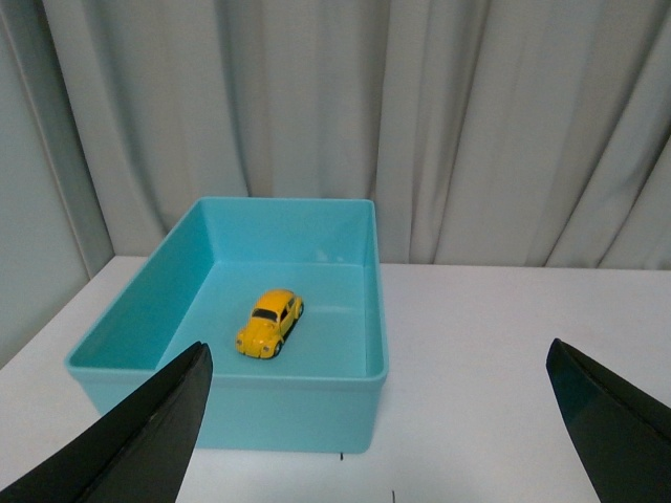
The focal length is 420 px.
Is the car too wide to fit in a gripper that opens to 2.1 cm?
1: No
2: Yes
2: Yes
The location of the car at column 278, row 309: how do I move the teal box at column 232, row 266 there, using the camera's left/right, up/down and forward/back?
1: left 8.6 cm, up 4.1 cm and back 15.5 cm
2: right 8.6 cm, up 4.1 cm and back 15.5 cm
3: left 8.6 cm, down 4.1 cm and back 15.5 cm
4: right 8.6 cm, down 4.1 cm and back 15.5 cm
4: right 8.6 cm, down 4.1 cm and back 15.5 cm
